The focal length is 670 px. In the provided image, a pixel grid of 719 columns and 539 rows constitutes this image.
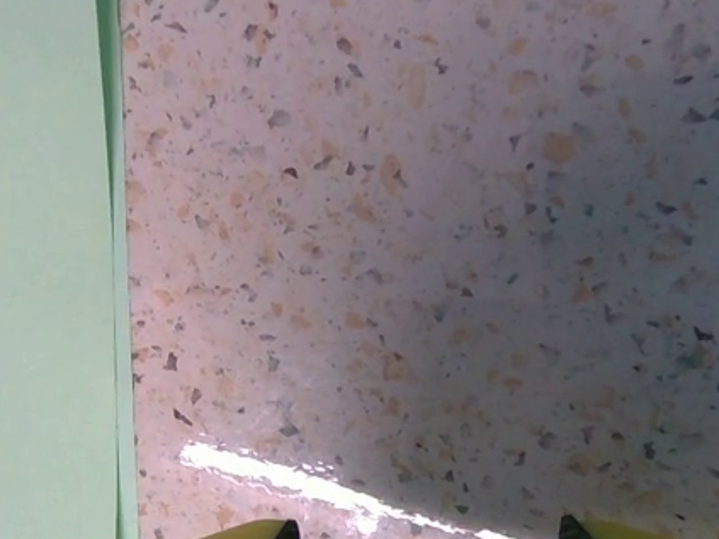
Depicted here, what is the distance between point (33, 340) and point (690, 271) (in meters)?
0.115

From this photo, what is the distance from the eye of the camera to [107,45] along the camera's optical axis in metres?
0.113

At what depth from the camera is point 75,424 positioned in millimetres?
129

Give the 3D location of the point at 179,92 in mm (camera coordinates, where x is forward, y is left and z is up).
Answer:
(110, 28, 28)

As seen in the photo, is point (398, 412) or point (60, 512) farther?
point (60, 512)

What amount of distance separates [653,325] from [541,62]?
0.039 m

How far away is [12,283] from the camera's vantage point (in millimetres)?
128

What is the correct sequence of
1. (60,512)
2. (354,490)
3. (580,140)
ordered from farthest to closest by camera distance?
(60,512) → (354,490) → (580,140)

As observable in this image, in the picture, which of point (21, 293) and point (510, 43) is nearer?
point (510, 43)

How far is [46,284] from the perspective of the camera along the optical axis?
12.6cm

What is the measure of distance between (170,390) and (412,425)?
0.044 meters

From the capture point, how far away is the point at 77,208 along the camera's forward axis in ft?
0.396

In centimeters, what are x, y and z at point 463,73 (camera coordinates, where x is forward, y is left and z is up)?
(9.3, -1.5, 2.7)

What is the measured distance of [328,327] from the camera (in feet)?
0.350

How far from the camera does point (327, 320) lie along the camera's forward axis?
0.107m

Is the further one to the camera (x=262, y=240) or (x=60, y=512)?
(x=60, y=512)

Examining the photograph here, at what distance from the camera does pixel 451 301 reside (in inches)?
3.89

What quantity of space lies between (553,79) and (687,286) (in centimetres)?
3.3

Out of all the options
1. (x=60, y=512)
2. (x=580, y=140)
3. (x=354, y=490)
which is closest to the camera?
(x=580, y=140)

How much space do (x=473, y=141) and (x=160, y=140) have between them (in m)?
0.052

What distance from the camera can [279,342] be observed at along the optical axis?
4.34 inches

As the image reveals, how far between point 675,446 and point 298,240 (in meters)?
0.064

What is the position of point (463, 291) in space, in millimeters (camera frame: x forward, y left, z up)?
(98, -15, -3)
